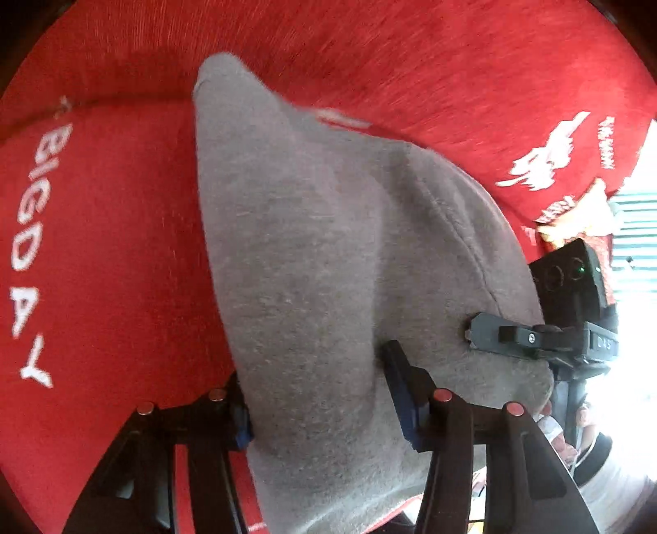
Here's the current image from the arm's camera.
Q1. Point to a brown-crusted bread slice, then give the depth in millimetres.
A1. Not in the image.

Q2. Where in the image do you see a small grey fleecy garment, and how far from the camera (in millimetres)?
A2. 312,247, 102 mm

